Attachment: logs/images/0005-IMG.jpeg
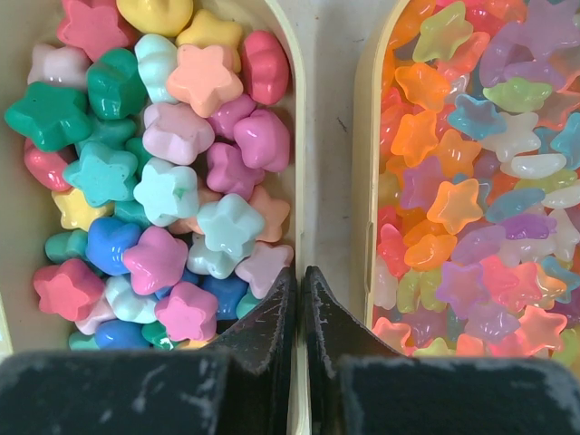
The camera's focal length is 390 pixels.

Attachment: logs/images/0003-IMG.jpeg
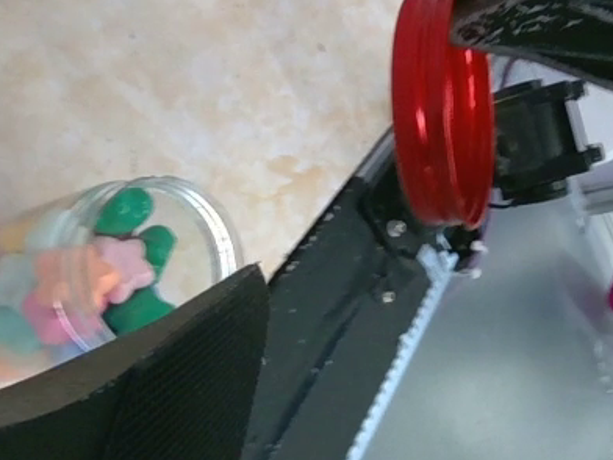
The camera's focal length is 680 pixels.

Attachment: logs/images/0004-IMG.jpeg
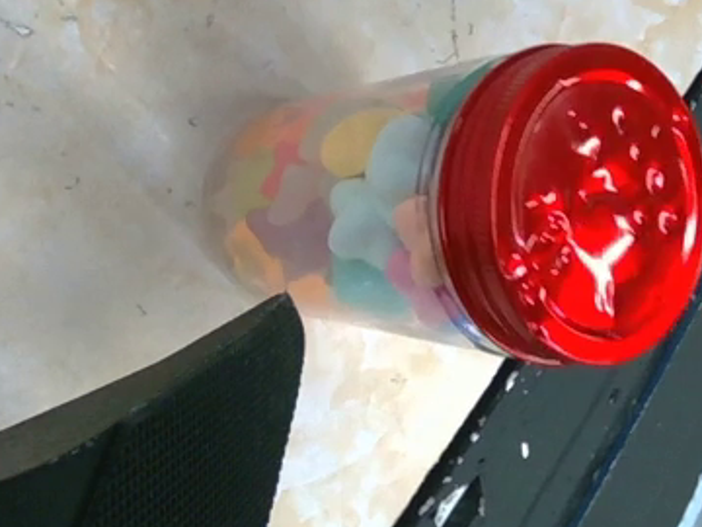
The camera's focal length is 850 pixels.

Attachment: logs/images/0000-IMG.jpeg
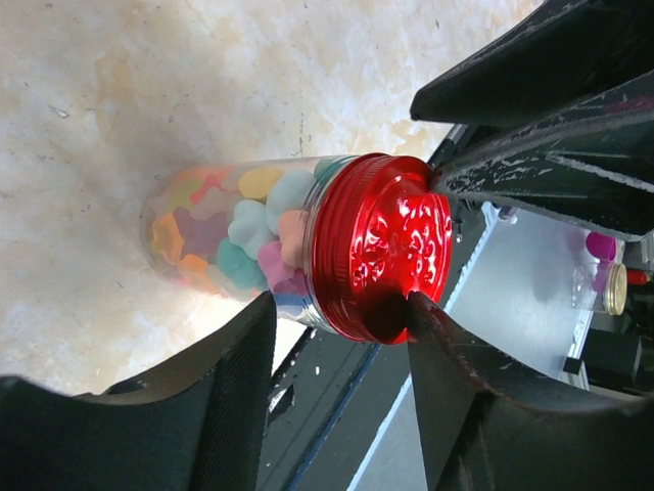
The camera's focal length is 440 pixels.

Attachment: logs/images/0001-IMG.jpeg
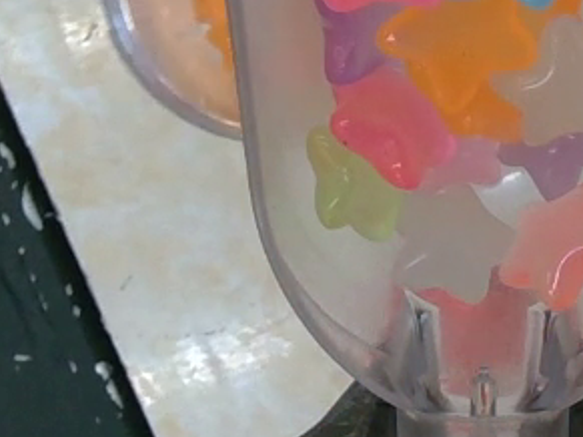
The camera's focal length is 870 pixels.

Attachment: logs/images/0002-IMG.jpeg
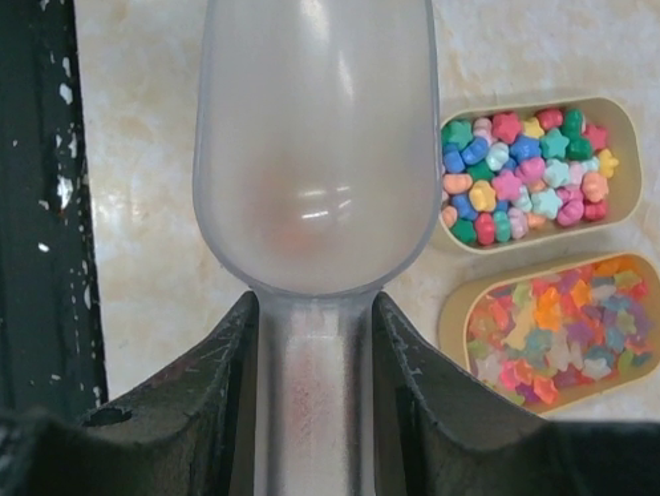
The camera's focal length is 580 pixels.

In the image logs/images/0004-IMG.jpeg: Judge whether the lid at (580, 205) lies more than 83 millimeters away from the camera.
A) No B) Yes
B

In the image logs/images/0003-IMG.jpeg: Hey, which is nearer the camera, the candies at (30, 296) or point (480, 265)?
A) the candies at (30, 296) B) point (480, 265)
A

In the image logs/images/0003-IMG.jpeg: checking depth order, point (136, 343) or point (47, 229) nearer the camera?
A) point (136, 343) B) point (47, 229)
A

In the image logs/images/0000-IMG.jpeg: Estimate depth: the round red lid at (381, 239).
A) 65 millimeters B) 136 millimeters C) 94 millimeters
B

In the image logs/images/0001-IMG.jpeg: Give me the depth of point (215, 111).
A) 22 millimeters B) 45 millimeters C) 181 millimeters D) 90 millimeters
C

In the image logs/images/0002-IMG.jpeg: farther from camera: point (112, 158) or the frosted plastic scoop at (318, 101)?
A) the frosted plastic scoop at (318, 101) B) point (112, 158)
B

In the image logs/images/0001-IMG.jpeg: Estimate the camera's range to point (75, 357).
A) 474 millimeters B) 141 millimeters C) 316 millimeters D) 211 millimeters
C

